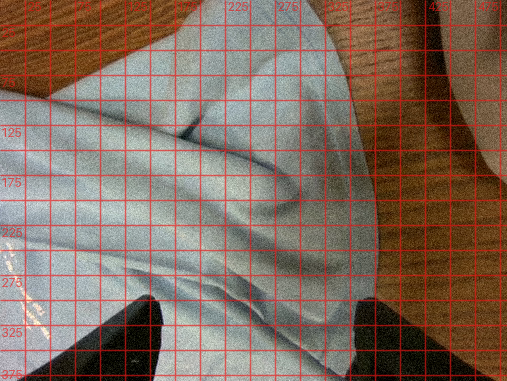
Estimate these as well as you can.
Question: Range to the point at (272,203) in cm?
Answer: Approx. 17.7 cm

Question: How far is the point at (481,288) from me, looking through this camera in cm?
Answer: Approx. 16.9 cm

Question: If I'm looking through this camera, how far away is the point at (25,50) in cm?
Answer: Approx. 21.3 cm

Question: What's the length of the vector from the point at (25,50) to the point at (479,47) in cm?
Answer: Approx. 24.3 cm

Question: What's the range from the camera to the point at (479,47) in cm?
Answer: Approx. 10.1 cm

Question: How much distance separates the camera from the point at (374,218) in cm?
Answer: Approx. 17.5 cm

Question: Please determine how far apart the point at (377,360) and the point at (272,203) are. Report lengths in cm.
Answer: Approx. 10.5 cm

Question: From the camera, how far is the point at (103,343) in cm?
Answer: Approx. 6.5 cm

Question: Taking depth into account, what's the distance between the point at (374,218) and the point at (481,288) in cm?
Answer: Approx. 6.3 cm

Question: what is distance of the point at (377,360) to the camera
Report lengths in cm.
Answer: Approx. 8.0 cm

